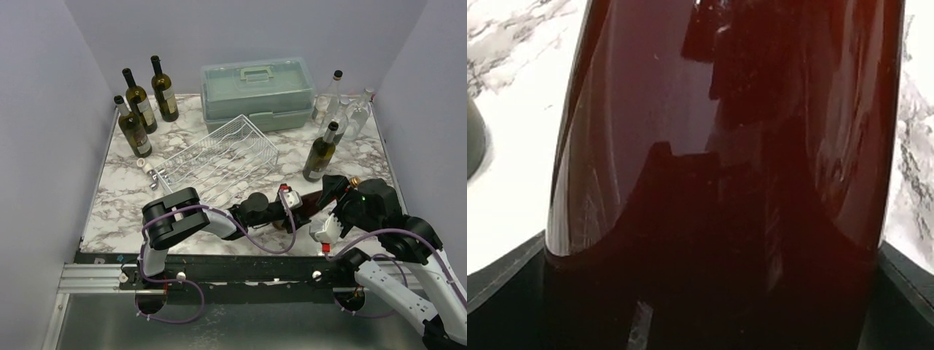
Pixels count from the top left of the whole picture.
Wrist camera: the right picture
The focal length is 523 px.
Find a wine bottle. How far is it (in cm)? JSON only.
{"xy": [727, 116], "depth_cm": 8.3}
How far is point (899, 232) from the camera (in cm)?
26.1
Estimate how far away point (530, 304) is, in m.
0.115
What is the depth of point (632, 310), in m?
0.092
